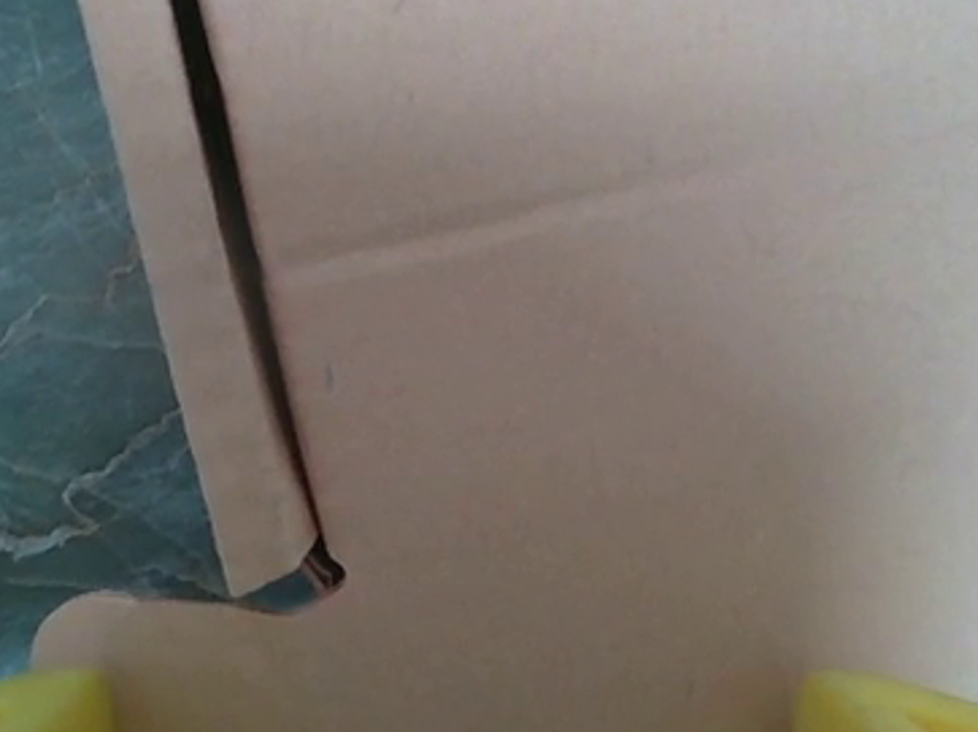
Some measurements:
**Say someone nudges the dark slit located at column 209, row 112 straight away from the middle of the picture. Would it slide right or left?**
Left.

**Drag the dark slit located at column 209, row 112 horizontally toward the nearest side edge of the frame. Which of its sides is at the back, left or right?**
Right.

